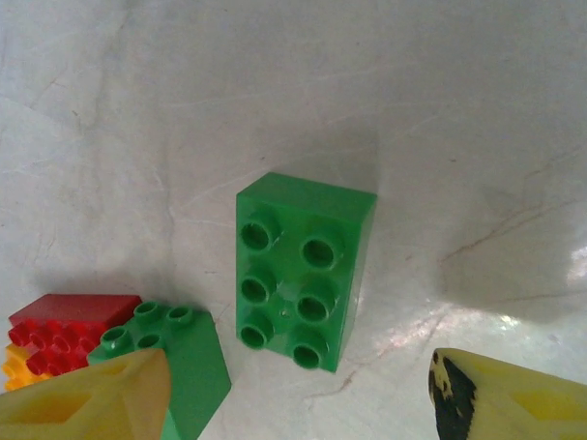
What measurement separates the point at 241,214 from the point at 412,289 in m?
0.052

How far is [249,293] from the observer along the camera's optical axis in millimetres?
103

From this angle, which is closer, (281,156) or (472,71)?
(472,71)

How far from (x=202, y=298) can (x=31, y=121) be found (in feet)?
0.297

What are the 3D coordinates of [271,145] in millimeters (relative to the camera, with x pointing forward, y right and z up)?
(106, -6, 21)

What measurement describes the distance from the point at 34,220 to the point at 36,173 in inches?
0.97

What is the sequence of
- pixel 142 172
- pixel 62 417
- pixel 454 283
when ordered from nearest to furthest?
1. pixel 62 417
2. pixel 454 283
3. pixel 142 172

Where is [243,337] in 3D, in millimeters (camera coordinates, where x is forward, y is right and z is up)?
(110, -15, -34)

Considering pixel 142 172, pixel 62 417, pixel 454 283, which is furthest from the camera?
pixel 142 172

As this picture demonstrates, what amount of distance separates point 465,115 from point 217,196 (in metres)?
0.073

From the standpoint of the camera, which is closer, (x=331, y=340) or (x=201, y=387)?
(x=331, y=340)

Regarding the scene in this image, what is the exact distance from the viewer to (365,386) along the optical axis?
12.8 cm

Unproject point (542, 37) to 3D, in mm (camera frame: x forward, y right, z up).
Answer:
(75, 49, 36)

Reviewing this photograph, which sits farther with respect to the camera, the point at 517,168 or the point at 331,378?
the point at 331,378

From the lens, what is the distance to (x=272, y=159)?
107 mm

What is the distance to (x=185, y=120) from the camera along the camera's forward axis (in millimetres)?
113

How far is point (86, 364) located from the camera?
0.498ft

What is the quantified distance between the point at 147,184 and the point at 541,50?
0.114 metres

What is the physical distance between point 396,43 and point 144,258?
0.114m

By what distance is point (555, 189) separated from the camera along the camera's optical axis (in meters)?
0.084

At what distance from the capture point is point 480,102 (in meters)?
0.083

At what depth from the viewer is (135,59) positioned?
0.365 feet

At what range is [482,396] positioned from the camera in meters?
0.068
